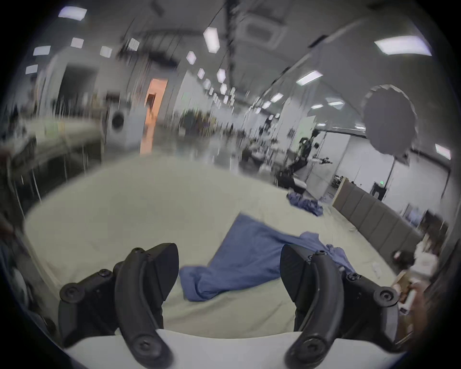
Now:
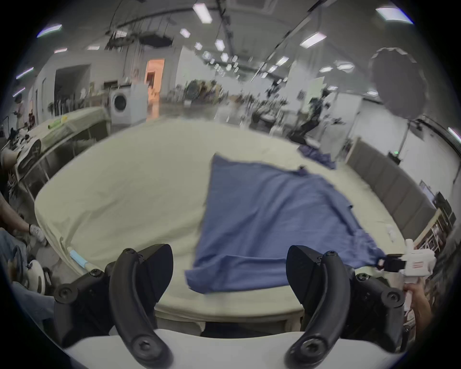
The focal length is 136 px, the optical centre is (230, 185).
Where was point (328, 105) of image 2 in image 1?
[316, 145]
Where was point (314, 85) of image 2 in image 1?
[305, 124]
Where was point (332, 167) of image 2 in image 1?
[319, 213]
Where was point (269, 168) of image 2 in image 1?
[258, 223]
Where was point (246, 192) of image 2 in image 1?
[236, 254]
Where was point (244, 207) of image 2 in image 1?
[234, 270]
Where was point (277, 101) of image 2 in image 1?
[268, 139]
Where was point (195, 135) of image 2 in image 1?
[188, 180]
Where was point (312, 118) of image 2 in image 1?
[301, 158]
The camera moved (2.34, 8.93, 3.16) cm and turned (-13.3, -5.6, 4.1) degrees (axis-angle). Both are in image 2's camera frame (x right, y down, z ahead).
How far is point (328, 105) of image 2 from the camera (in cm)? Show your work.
In image 1: (316, 145)
Lens distortion: too large to triangulate
Depth ≈ 186.7 cm
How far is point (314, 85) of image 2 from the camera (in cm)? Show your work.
In image 1: (305, 124)
Lens distortion: too large to triangulate
Depth ≈ 283.5 cm
